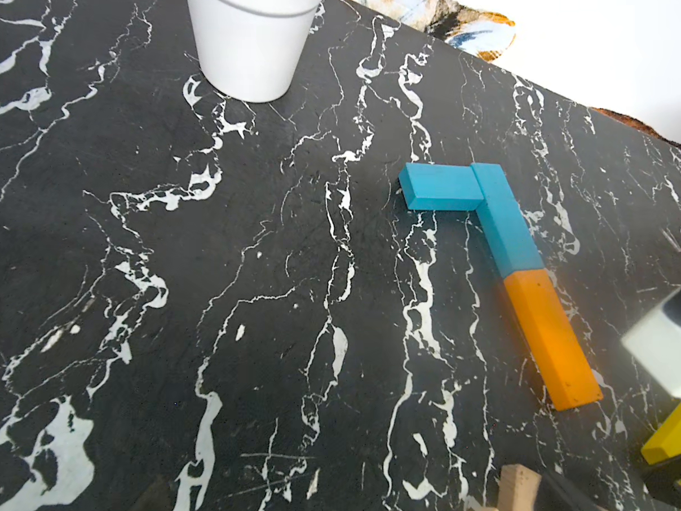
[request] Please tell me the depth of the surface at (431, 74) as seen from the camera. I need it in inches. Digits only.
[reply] 14
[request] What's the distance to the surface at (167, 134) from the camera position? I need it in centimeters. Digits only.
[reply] 25
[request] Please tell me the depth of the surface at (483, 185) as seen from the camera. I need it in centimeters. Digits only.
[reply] 29
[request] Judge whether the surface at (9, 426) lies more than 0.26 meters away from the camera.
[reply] Nope
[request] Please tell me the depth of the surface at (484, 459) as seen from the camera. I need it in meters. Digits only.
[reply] 0.20
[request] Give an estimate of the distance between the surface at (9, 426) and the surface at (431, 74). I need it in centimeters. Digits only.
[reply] 38
